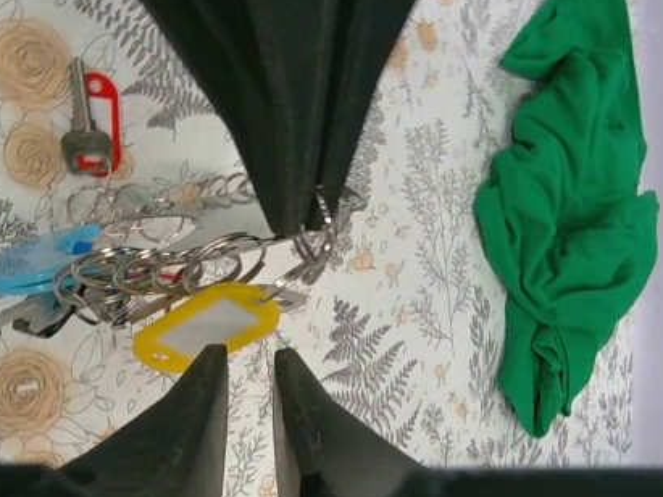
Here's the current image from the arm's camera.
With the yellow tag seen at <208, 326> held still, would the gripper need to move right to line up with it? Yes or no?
No
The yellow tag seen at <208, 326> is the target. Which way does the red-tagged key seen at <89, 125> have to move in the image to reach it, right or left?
Right
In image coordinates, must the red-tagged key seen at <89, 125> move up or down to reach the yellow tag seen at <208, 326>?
Down
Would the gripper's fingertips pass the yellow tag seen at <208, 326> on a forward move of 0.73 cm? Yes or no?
No
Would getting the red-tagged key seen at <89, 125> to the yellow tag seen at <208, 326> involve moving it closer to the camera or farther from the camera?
Closer
